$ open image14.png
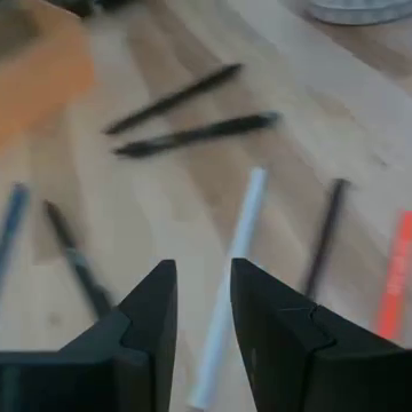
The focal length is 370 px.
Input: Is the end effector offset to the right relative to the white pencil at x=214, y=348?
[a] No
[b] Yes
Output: a
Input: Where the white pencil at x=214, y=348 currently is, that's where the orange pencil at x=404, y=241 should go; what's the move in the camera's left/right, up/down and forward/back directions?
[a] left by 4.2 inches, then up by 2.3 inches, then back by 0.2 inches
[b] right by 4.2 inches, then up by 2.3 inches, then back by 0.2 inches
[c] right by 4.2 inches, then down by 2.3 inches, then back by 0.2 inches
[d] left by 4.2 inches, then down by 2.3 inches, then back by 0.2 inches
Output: d
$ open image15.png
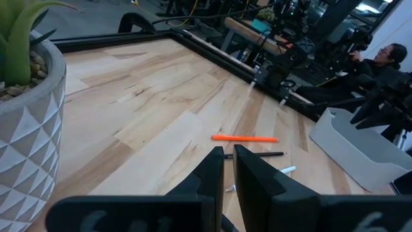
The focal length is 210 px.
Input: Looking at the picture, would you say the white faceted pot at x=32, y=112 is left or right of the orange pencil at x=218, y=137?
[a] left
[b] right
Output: a
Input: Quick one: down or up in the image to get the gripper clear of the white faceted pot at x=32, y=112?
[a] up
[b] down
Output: b
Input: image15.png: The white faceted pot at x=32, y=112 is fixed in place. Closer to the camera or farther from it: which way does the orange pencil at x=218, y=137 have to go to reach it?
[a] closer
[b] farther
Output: a
